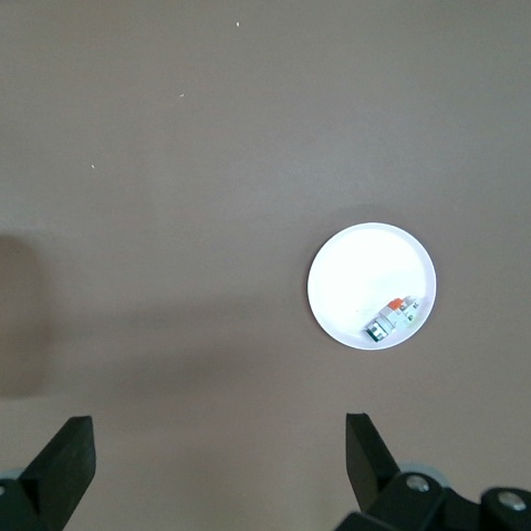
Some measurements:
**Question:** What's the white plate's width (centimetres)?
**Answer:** roughly 18.4 cm

